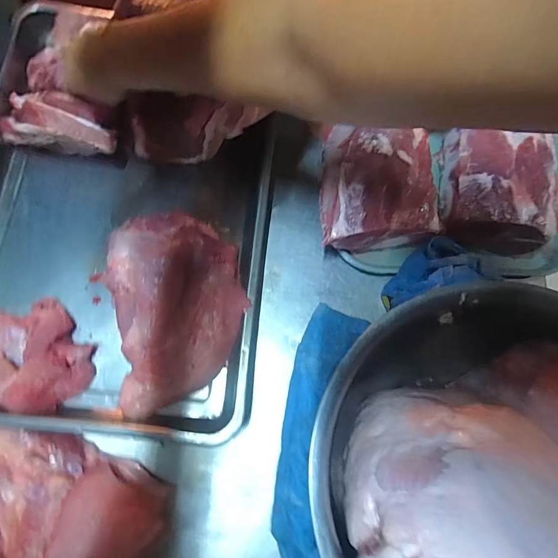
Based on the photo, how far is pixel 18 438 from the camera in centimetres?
39.1

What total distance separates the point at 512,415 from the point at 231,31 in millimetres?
410

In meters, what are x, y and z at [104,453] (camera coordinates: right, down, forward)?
(-0.205, 0.206, 0.422)

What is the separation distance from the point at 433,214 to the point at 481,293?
133 mm

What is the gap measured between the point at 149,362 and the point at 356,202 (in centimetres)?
31.0

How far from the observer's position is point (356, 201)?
18.19 inches

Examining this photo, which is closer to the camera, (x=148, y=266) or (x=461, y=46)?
(x=461, y=46)

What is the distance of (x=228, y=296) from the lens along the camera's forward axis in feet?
1.510

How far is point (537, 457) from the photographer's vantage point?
0.302 metres

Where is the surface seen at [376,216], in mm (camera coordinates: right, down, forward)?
(117, -73, 462)

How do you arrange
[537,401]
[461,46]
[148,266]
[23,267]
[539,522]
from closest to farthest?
[461,46]
[539,522]
[537,401]
[148,266]
[23,267]

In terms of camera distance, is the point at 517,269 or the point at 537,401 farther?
the point at 517,269

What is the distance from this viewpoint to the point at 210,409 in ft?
1.469

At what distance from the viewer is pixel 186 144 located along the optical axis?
19.75 inches

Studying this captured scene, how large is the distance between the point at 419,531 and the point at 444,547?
0.019 m

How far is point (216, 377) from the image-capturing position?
0.466 meters

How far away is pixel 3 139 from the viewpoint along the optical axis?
520 millimetres

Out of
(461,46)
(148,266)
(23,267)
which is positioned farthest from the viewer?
(23,267)

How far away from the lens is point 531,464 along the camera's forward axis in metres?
0.294

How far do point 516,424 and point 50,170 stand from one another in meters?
0.638

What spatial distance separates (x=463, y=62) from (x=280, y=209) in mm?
359

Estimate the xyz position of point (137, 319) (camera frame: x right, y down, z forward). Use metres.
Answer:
(-0.168, 0.050, 0.439)

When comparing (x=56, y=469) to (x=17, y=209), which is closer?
(x=56, y=469)
